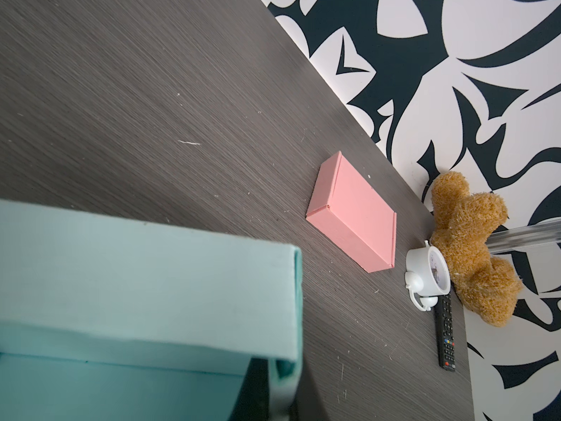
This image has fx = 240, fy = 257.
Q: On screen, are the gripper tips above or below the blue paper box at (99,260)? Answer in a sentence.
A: The gripper tips appear below the blue paper box at (99,260) in the photo.
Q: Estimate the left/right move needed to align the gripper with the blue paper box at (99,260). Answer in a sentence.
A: Relative to the jaws, the side-to-side position of the blue paper box at (99,260) is 4.7 centimetres to the left.
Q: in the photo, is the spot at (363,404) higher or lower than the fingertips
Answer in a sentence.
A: In the photo, the spot at (363,404) appears lower than the fingertips.
